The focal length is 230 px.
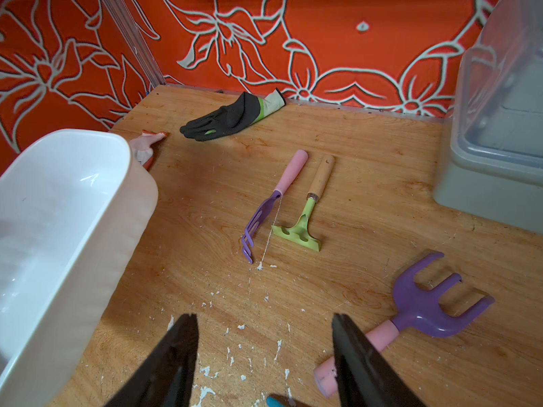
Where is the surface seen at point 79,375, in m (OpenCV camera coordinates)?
(-0.251, 0.210, 0.300)

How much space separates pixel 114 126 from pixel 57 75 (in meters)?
0.144

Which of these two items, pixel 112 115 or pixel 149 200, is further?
pixel 112 115

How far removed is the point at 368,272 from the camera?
0.310m

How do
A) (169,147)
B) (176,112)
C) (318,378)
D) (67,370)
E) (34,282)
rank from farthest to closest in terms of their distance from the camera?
(176,112), (169,147), (34,282), (318,378), (67,370)

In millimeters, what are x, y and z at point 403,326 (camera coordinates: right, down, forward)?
(148, 129, 261)

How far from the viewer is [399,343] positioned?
0.266 metres

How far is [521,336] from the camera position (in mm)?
250

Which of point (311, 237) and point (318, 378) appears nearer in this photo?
point (318, 378)

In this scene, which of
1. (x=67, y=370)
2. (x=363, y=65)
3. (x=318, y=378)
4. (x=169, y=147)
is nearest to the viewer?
(x=67, y=370)

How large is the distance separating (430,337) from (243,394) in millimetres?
221

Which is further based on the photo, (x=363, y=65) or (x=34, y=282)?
(x=363, y=65)

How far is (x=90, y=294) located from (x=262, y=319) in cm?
19.1

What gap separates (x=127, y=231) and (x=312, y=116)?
416 mm

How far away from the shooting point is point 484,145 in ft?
0.832

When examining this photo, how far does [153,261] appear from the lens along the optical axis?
37.2cm

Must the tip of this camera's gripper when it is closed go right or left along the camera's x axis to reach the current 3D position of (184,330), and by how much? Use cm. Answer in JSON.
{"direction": "left", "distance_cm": 2.9}

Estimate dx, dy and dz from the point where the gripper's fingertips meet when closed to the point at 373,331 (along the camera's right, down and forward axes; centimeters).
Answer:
(11.5, 8.6, 16.6)

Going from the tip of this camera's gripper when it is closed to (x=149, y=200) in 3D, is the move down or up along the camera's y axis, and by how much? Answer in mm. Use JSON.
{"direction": "up", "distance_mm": 52}

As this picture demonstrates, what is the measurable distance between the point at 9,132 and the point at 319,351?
0.729 meters

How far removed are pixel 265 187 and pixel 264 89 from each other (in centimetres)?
30.2

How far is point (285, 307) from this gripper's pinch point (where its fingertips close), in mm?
222

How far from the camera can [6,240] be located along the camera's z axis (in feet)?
0.866

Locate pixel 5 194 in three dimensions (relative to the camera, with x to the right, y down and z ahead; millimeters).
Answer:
(-297, -10, 250)

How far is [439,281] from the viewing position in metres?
0.291

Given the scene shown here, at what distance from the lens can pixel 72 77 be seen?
0.544 meters

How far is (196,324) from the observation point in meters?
0.085
